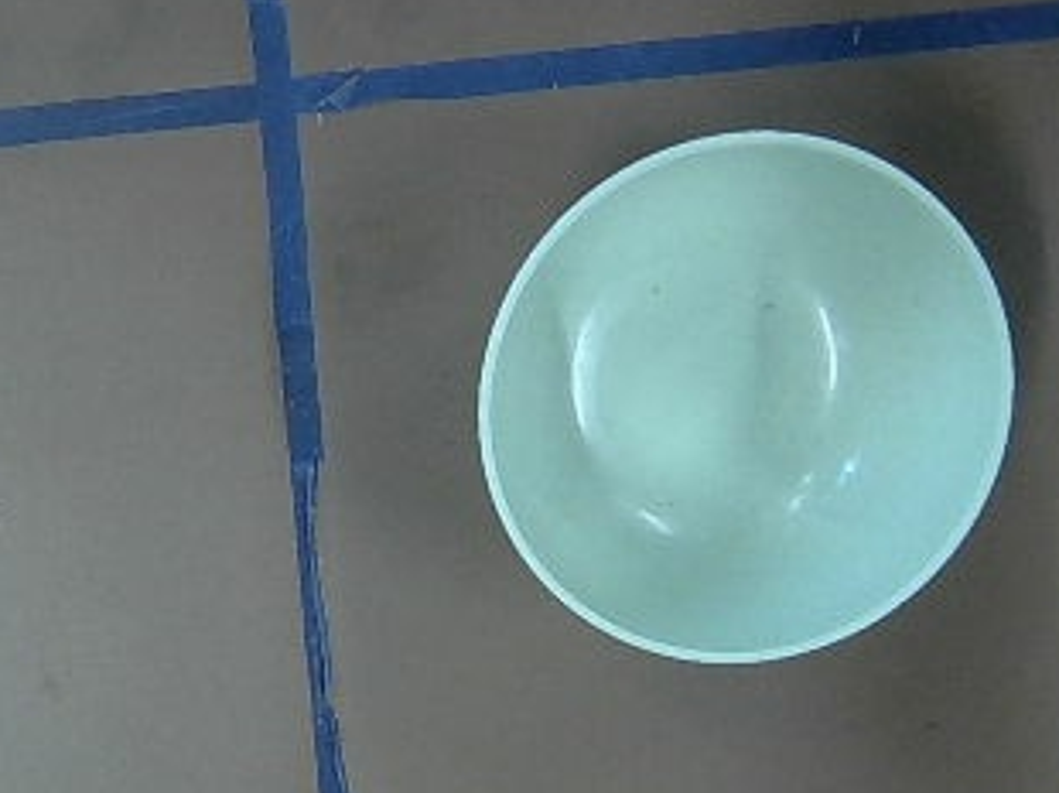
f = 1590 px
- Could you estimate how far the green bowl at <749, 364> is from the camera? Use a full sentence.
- The camera is separated from the green bowl at <749, 364> by 0.452 metres.
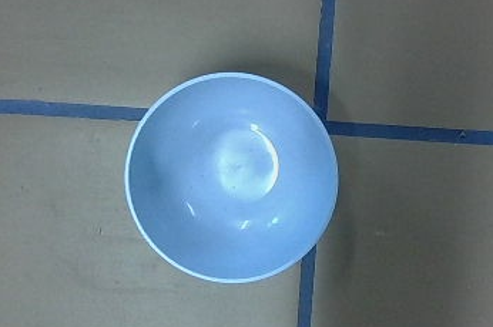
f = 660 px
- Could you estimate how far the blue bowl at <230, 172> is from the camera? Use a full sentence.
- The camera is separated from the blue bowl at <230, 172> by 0.470 metres.
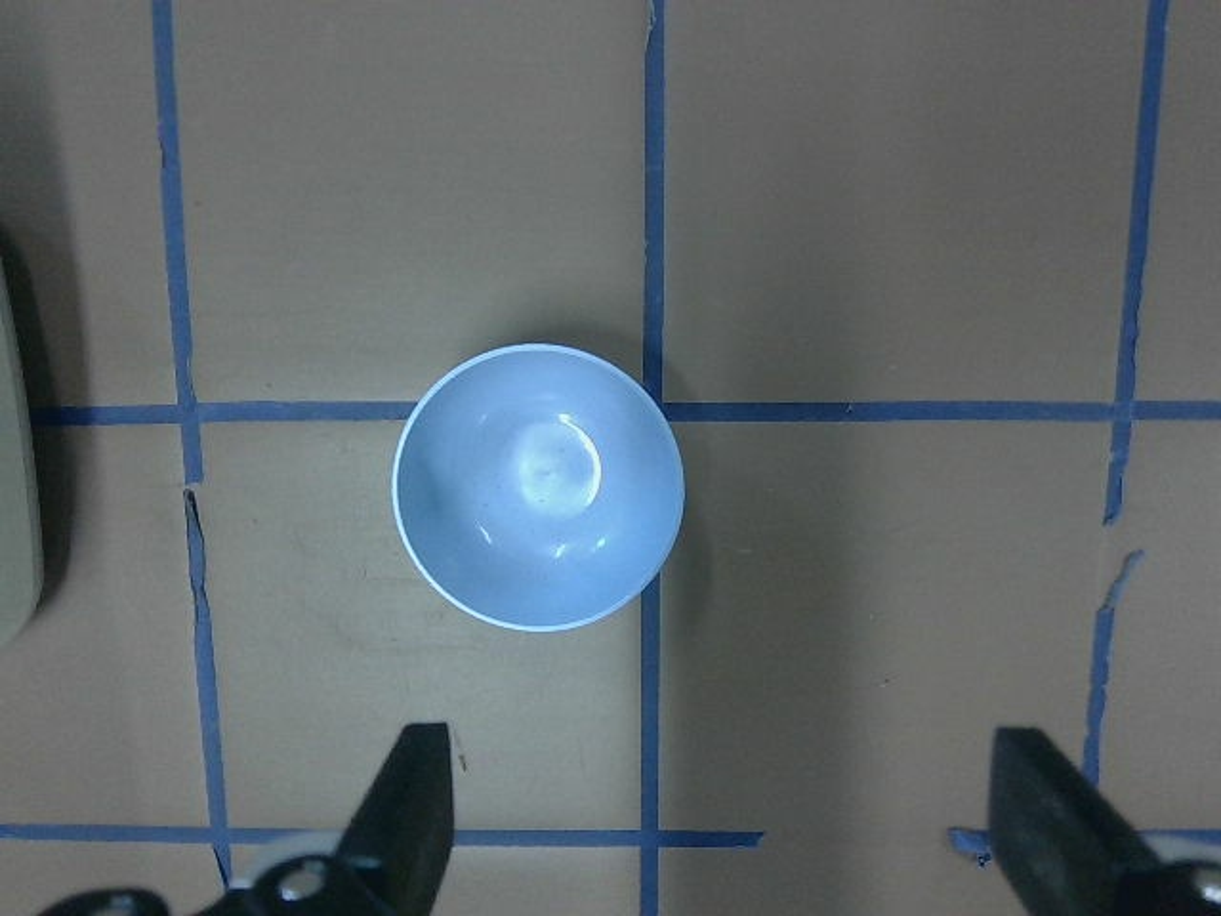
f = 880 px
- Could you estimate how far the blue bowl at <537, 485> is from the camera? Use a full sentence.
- The camera is separated from the blue bowl at <537, 485> by 0.461 metres.
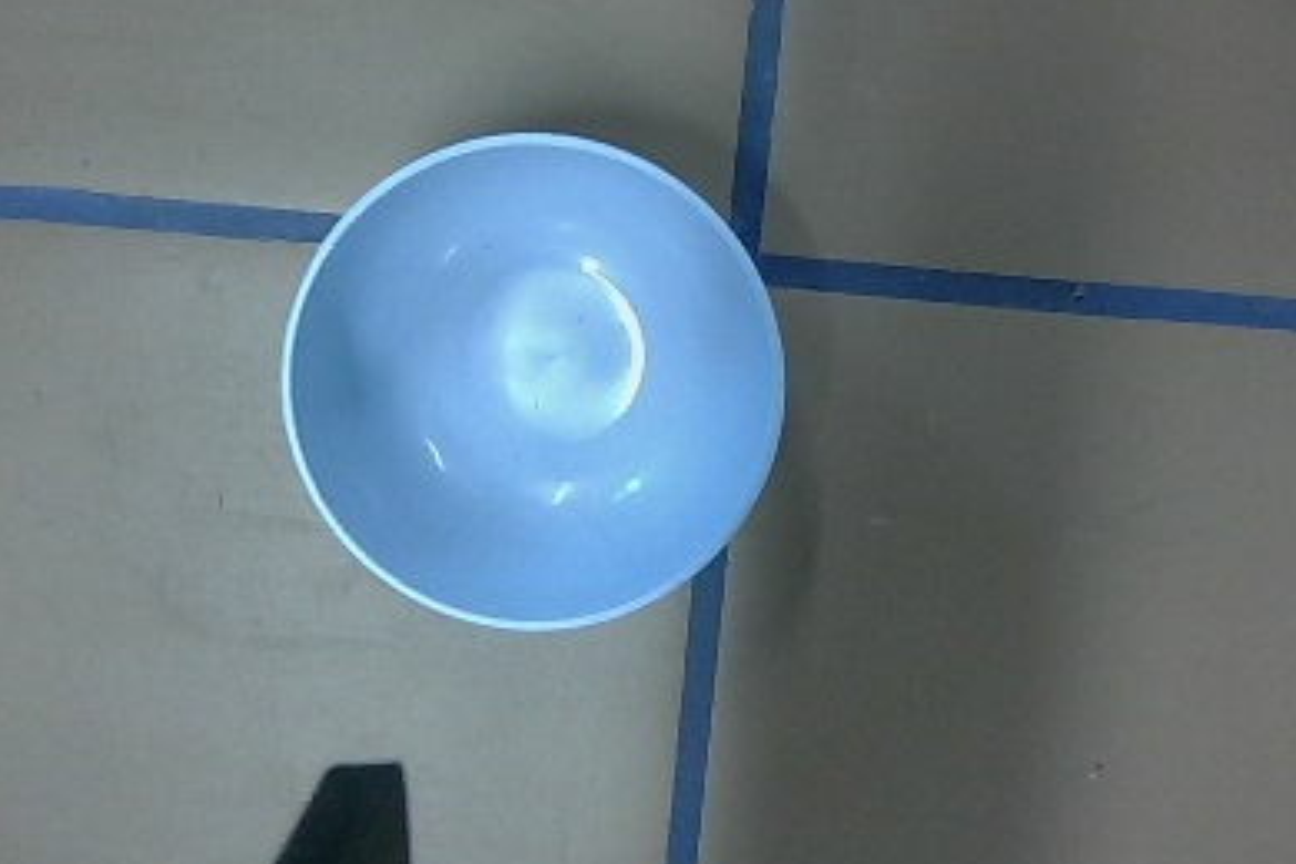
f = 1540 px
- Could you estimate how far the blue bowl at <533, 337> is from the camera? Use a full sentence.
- The camera is separated from the blue bowl at <533, 337> by 0.464 metres.
